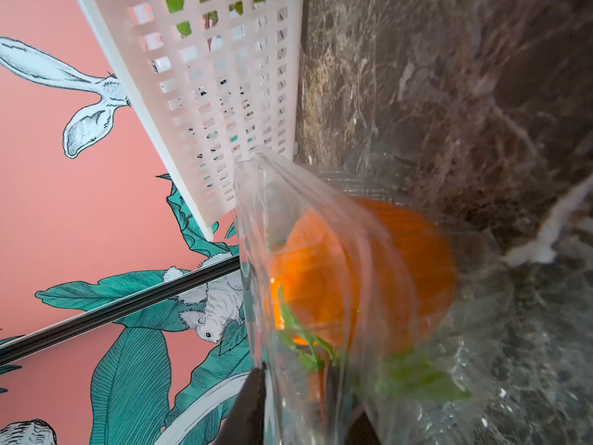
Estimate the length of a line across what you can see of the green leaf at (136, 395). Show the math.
True size ≈ 19.0 cm
Edge pixels: (91, 395), (168, 396)
Size in pixels = √((168 - 91)² + (396 - 395)²) = 77 px
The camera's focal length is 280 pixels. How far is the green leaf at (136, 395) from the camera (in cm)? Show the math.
Distance = focal length × true size / size in pixels = 280 × 19.0 / 77 = 69.1 cm
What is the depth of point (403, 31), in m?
0.11
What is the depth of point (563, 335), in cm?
8.8
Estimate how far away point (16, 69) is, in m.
0.34
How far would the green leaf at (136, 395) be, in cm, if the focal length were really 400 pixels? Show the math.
Distance = focal length × true size / size in pixels = 400 × 19.0 / 77 = 98.7 cm
